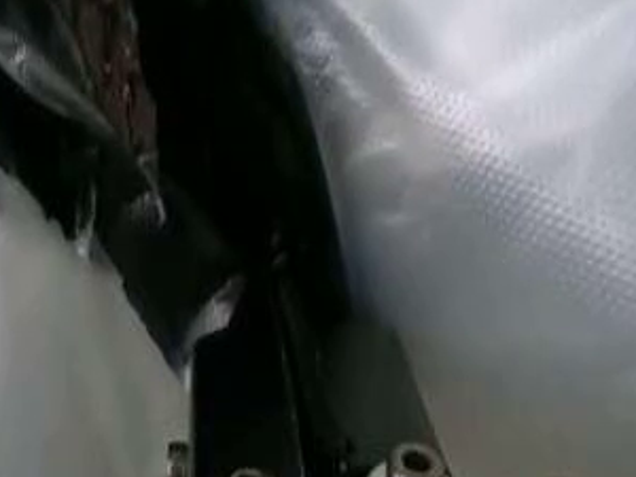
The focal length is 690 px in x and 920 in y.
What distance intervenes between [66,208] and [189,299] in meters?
0.031

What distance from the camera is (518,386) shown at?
0.137 m

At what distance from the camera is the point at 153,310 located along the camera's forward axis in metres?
0.130

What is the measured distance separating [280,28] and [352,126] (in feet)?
0.062

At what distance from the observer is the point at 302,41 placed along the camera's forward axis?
129mm

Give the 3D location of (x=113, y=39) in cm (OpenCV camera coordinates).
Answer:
(-3.4, -2.5, 11.3)

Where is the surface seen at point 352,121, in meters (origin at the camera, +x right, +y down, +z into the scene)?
(0.006, -0.016, 0.132)

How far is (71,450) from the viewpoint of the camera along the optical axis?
0.147 metres

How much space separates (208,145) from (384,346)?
4.2 centimetres

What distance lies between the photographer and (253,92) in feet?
0.405

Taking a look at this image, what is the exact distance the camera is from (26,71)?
115 mm

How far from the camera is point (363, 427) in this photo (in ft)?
0.346

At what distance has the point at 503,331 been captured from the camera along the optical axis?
0.135m

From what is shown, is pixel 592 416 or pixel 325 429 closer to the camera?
pixel 325 429

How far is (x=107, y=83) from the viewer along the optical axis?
0.375 ft

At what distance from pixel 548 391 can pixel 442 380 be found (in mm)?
20

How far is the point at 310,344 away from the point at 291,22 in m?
0.044

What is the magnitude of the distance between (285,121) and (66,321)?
0.198 feet

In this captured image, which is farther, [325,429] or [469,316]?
[469,316]

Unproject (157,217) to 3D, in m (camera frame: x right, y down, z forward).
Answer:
(-0.030, -0.003, 0.124)

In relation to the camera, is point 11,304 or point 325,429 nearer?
point 325,429
